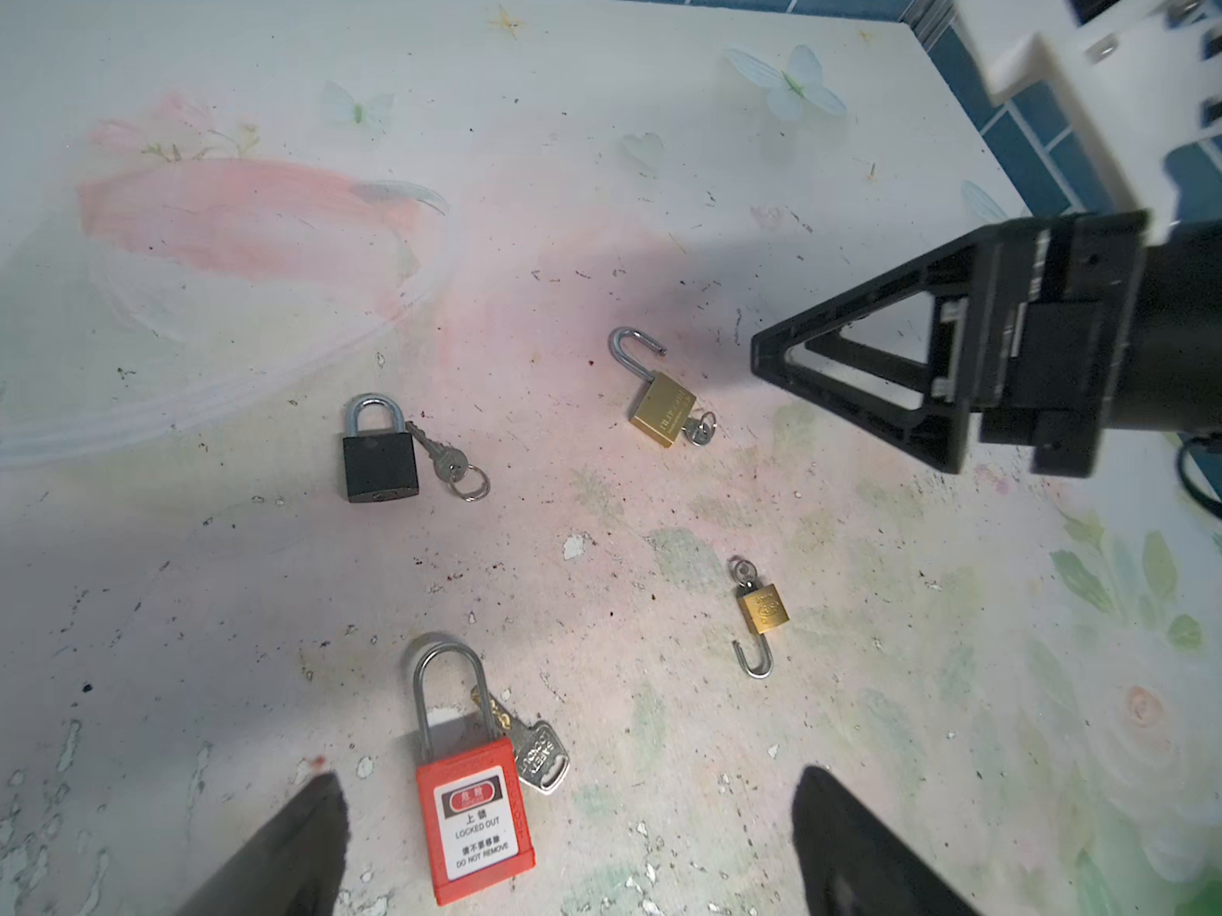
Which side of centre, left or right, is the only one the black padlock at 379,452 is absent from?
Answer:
right
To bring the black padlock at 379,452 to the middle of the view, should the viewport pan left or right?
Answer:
left
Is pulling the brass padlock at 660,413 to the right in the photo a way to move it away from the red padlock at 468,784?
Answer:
yes
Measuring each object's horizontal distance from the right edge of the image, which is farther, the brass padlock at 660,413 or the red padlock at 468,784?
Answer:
the red padlock
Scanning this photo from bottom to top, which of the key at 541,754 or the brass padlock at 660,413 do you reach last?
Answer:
the brass padlock
